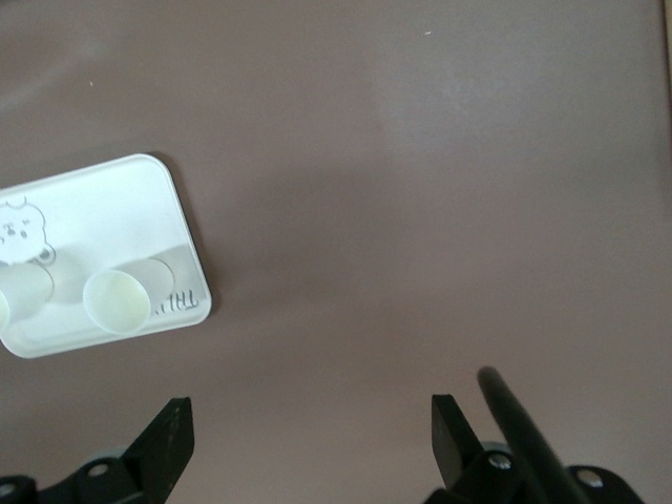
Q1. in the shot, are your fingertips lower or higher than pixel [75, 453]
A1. Higher.

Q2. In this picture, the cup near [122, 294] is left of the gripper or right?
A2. Left.

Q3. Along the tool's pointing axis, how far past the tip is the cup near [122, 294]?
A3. 309 mm.

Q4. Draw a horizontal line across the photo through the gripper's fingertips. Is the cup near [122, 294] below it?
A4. No.

